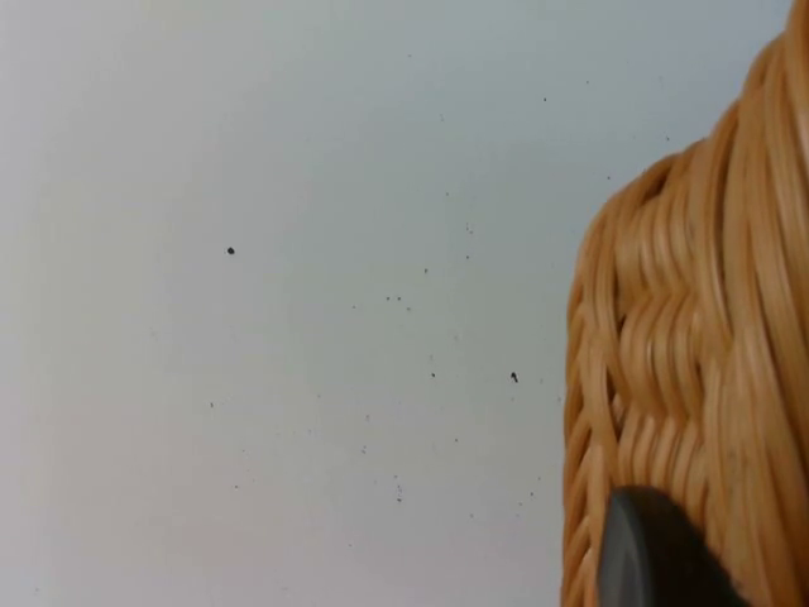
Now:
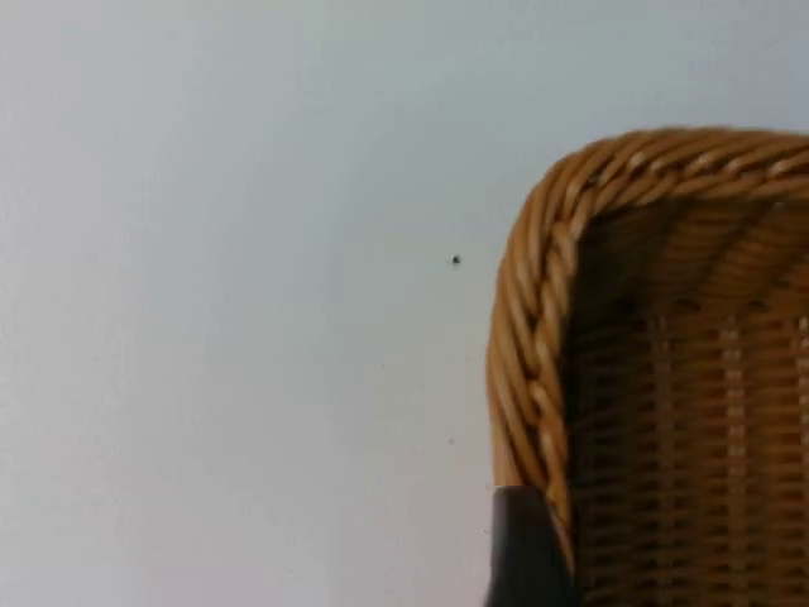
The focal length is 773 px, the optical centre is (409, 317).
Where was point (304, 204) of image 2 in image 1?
[89, 187]
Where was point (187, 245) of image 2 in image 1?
out of view
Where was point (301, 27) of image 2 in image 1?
[106, 32]
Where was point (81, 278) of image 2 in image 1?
out of view
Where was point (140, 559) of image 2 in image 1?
out of view
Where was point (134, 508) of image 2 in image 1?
out of view
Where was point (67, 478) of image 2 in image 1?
out of view
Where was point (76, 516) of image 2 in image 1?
out of view
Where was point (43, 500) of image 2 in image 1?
out of view
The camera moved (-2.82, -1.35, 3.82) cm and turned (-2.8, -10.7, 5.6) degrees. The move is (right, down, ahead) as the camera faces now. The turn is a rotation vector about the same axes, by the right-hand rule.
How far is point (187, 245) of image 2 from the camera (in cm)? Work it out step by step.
Match in image 1: out of view, so can't triangulate
Depth by eye ≈ 21.7 cm
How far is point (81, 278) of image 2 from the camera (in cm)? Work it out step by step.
Match in image 1: out of view, so can't triangulate
Depth by eye ≈ 21.0 cm
